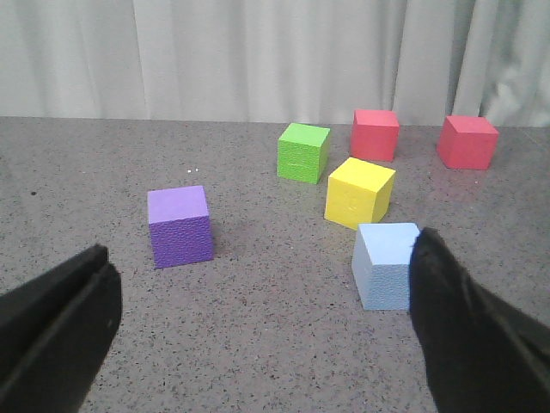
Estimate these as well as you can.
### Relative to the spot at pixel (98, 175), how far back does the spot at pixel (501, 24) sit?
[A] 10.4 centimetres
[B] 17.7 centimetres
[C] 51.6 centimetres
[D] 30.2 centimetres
[A] 10.4 centimetres

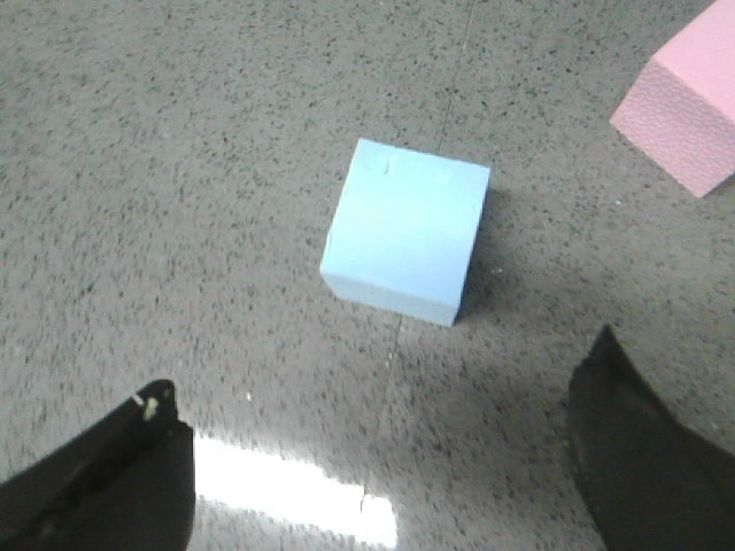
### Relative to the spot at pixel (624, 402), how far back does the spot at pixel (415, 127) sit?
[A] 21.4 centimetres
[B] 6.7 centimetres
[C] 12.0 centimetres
[A] 21.4 centimetres

